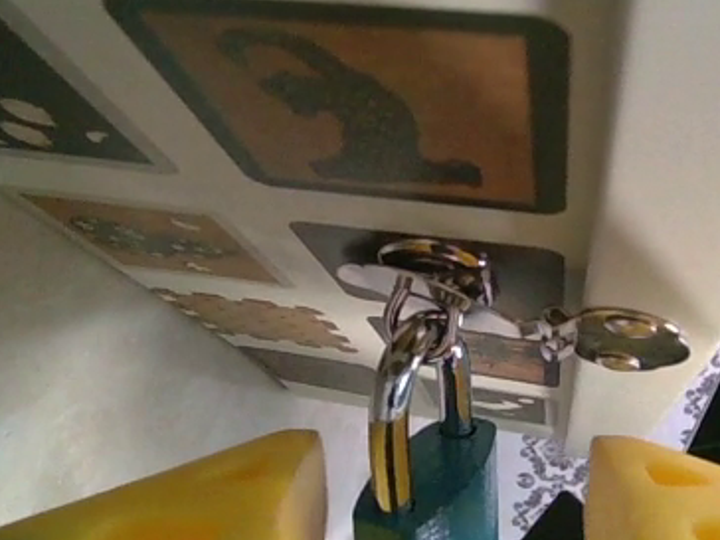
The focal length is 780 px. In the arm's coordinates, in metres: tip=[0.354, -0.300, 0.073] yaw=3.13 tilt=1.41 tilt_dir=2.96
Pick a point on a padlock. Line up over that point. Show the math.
Padlock: pixel (426, 517)
Going straight down, the gripper lands at: (456, 472)
Error right in the picture ≈ -0.009 m
Error up in the picture ≈ 0.005 m (measured parallel to the ground, though from here the point appears below the landing spot)
Picture right, in the arm's axes = (cos(yaw), sin(yaw)) = (cos(3.13), sin(3.13)) = (-1.000, 0.012)
Picture up, in the arm's axes = (-sin(yaw), cos(yaw)) = (-0.012, -1.000)
Move = error right × picture right + error up × picture up = -0.009 × (-1.000, 0.012) + 0.005 × (-0.012, -1.000) = (0.009, -0.005) m
Goal = tip + move = (0.354, -0.300) + (0.009, -0.005) = (0.363, -0.305) m
Distance to move = √(0.009² + (-0.005)²) = 0.010 m
Lined up to begin with (within 0.02 m)? 0.010 < 0.02, so yes
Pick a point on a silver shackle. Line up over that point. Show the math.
Silver shackle: pixel (426, 335)
Going straight down, the gripper lands at: (456, 472)
Error right in the picture ≈ 0.004 m
Error up in the picture ≈ 0.020 m
Picture right, in the arm's axes = (cos(yaw), sin(yaw)) = (cos(3.13), sin(3.13)) = (-1.000, 0.012)
Picture up, in the arm's axes = (-sin(yaw), cos(yaw)) = (-0.012, -1.000)
Move = error right × picture right + error up × picture up = 0.004 × (-1.000, 0.012) + 0.020 × (-0.012, -1.000) = (-0.004, -0.020) m
Goal = tip + move = (0.354, -0.300) + (-0.004, -0.020) = (0.350, -0.320) m
Distance to move = √((-0.004)² + (-0.020)²) = 0.02040 m
Lined up to begin with (within 0.02 m)? 0.02040 ≥ 0.02, so no
